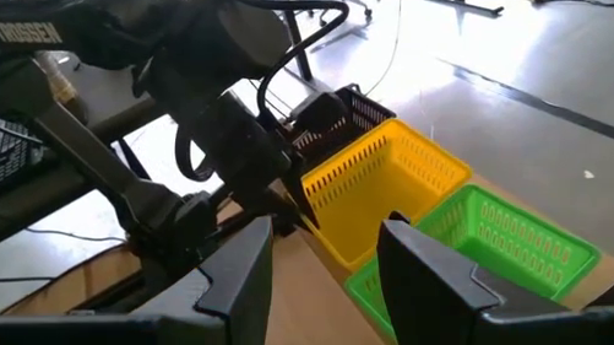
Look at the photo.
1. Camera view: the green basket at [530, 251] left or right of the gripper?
right
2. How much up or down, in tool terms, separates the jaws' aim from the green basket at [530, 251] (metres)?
0.128 m down
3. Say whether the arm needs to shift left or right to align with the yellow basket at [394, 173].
right
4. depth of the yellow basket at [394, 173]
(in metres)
0.483 m
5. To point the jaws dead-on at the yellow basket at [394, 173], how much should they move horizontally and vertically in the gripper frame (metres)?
0.113 m right and 0.125 m down
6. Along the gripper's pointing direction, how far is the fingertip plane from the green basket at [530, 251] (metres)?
0.188 m
